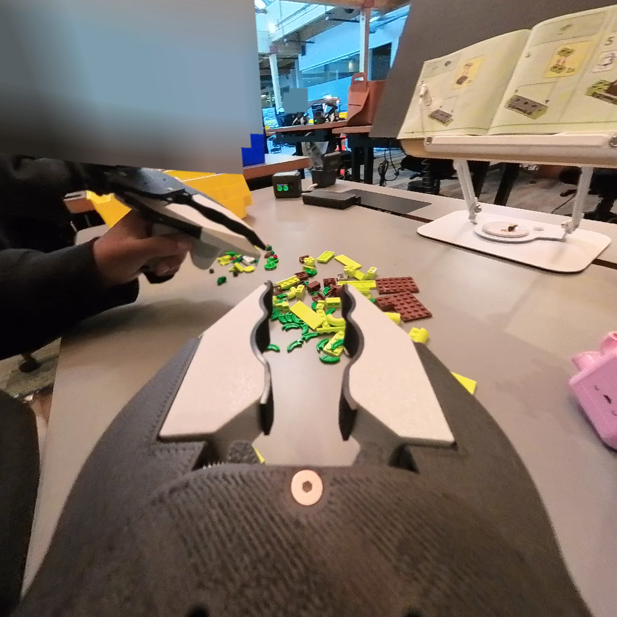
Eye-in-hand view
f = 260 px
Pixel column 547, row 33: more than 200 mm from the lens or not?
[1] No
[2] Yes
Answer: 2
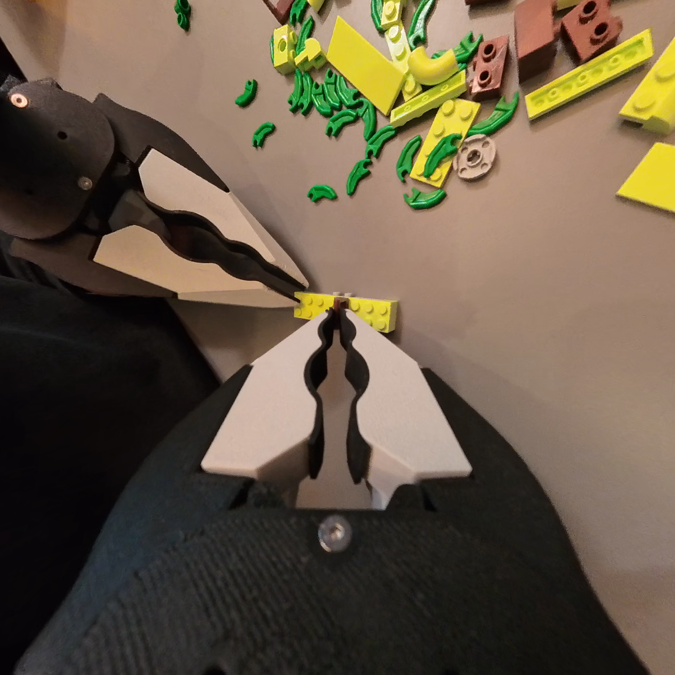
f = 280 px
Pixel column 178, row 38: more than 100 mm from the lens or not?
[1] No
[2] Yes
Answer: 2
